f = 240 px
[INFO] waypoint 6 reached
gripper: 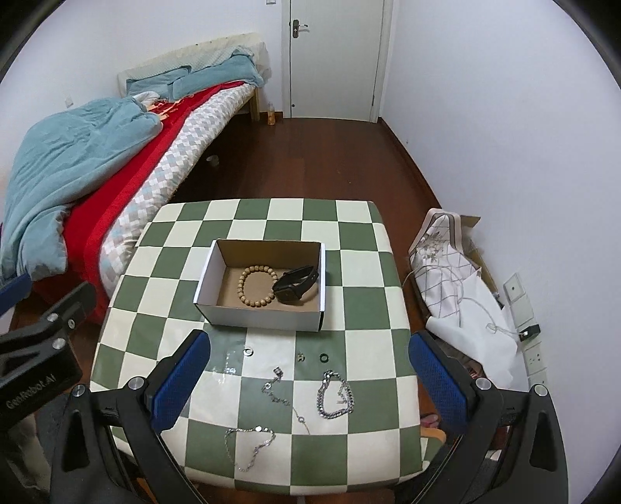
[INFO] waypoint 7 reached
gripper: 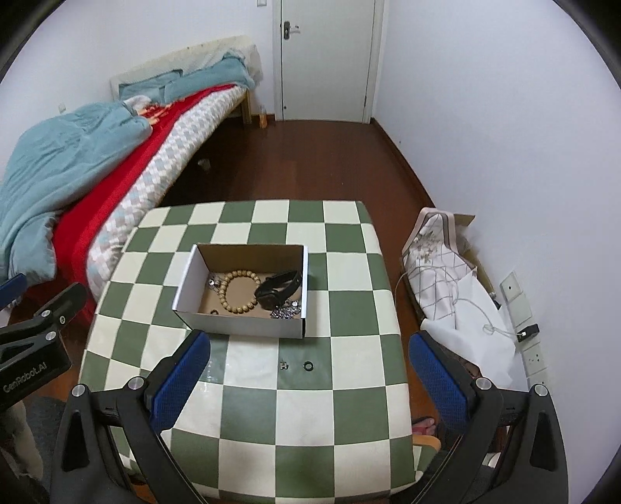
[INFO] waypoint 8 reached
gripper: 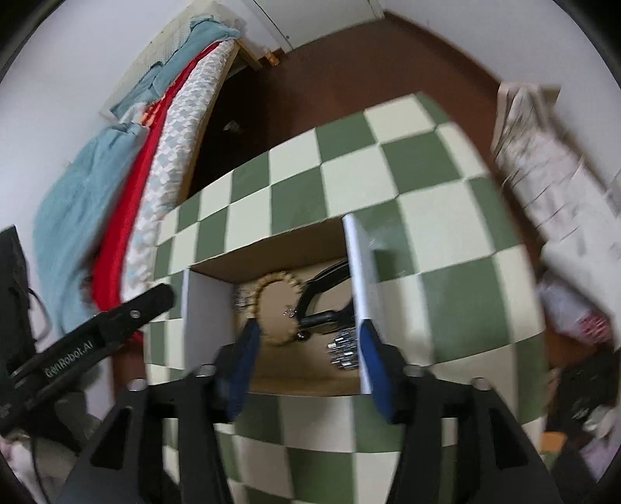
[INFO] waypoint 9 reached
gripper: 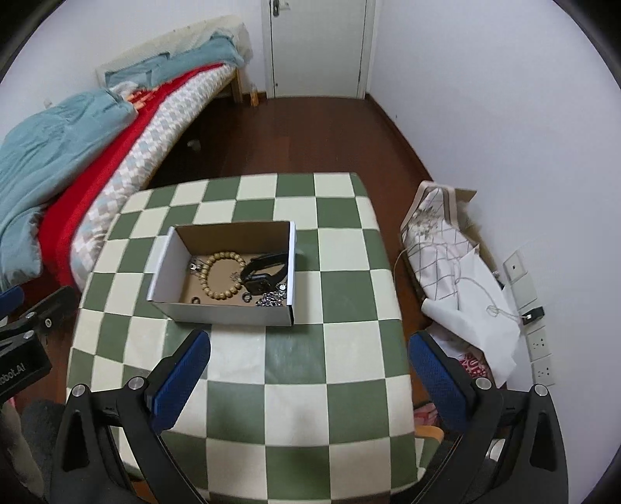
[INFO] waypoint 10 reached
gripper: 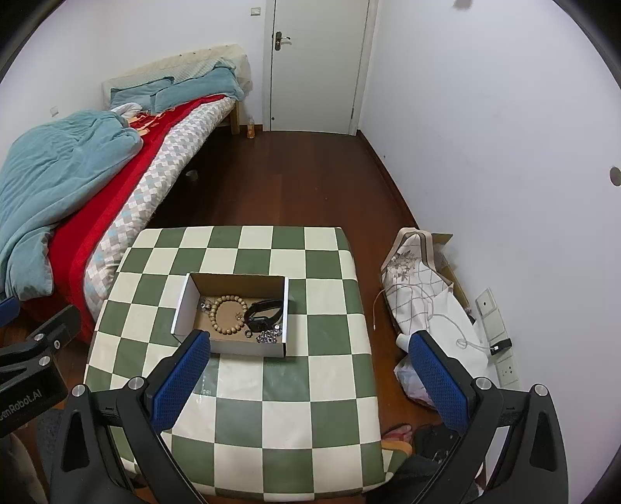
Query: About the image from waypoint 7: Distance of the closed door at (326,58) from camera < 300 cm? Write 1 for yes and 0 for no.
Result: 1
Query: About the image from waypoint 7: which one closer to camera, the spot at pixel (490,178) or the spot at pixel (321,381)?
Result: the spot at pixel (321,381)
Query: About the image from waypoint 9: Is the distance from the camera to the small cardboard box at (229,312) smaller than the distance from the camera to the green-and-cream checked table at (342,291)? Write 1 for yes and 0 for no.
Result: 1
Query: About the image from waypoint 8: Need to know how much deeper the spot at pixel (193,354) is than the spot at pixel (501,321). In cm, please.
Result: 6 cm
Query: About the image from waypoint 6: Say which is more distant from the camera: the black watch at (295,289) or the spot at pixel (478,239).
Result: the spot at pixel (478,239)
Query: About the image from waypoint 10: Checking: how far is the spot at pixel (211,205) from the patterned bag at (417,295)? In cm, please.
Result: 119 cm
